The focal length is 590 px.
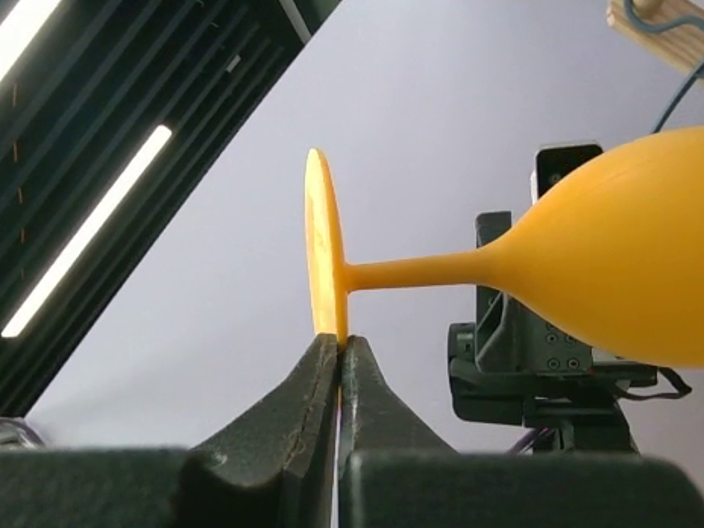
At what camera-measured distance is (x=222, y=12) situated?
100.72 inches

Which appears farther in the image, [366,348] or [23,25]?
[23,25]

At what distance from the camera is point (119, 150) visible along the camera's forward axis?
101.61 inches

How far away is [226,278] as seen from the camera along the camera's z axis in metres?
0.853

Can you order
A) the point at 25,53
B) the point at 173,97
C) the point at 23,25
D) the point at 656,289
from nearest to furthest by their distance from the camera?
the point at 656,289 → the point at 23,25 → the point at 25,53 → the point at 173,97

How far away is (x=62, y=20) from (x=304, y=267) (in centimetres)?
161.4

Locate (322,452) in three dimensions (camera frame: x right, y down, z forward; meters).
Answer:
(-0.004, 0.026, 0.079)

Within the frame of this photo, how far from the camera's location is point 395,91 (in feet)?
2.728

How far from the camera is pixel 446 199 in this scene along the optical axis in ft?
2.646

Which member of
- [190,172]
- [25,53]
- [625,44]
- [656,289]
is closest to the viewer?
[656,289]

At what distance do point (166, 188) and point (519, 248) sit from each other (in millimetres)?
3056

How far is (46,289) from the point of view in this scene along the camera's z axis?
2704 mm

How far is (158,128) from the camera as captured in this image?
263.6 cm

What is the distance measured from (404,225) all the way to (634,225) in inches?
26.99

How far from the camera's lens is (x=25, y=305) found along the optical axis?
2.655m

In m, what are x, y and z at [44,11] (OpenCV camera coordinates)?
(-0.925, -0.761, 1.799)

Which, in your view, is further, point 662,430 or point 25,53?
point 25,53

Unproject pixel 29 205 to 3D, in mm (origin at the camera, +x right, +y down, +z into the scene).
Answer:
(-1248, -226, 2307)

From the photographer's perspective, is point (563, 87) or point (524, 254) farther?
point (563, 87)

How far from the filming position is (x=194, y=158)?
120.62 inches

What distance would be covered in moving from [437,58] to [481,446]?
534 millimetres

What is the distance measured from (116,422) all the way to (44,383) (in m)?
2.711

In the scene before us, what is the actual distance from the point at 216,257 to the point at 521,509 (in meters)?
0.852
